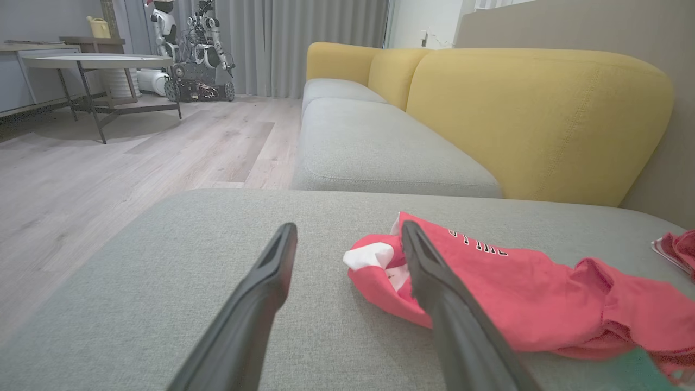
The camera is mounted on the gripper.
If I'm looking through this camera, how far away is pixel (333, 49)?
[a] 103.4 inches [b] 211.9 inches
a
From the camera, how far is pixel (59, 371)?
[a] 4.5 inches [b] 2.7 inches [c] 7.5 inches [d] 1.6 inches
c
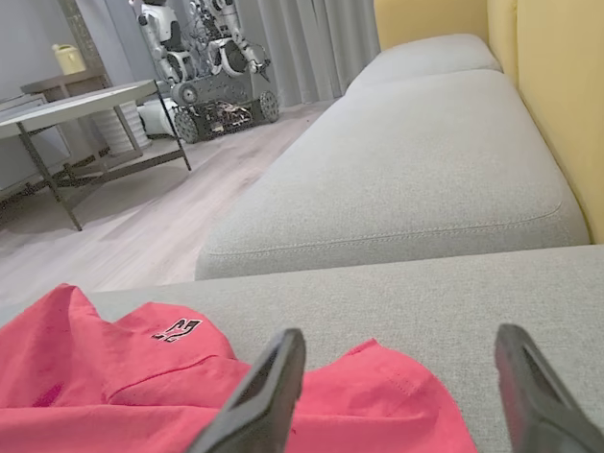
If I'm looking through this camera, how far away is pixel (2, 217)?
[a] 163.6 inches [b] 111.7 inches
b
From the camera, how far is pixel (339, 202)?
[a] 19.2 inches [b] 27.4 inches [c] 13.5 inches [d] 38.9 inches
b
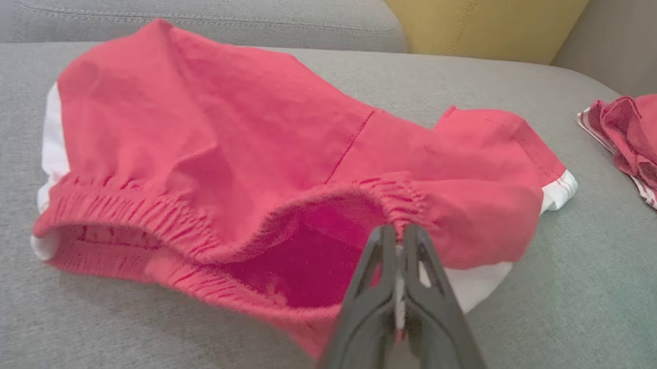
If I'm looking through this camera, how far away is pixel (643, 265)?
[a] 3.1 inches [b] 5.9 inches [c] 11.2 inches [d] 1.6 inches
c
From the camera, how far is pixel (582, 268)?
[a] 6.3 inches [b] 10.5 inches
b
